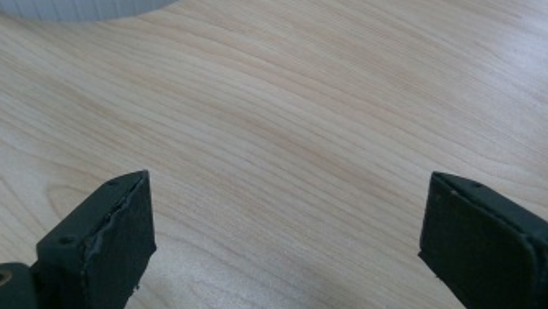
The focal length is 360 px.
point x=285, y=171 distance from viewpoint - 16 centimeters
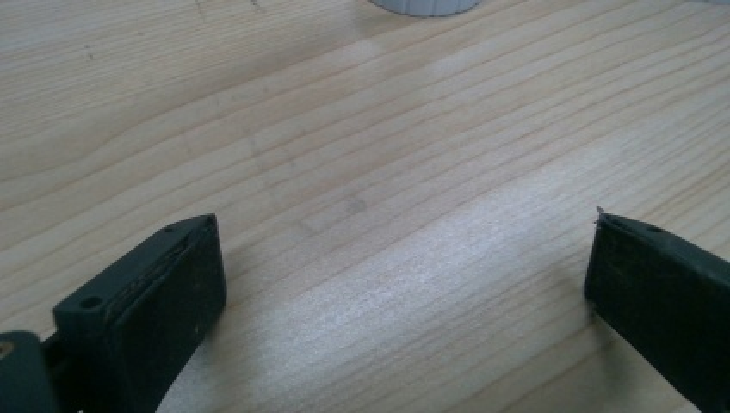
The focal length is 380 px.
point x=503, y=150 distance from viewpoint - 12 centimeters
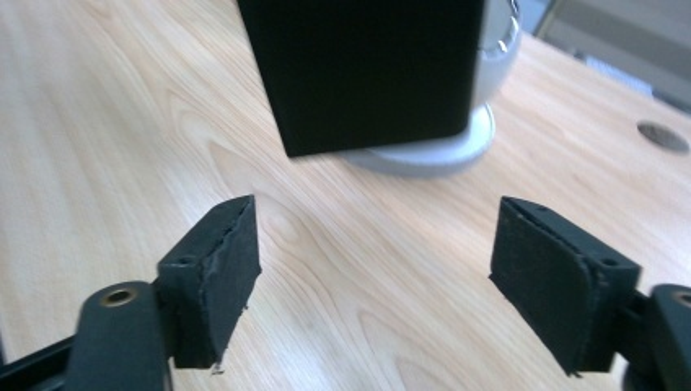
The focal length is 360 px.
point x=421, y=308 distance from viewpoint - 19 centimeters
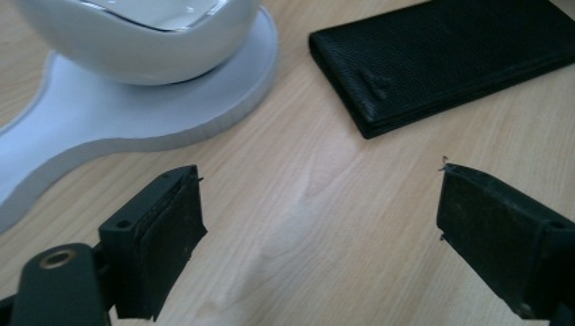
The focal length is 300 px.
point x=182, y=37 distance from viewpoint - 14 centimeters
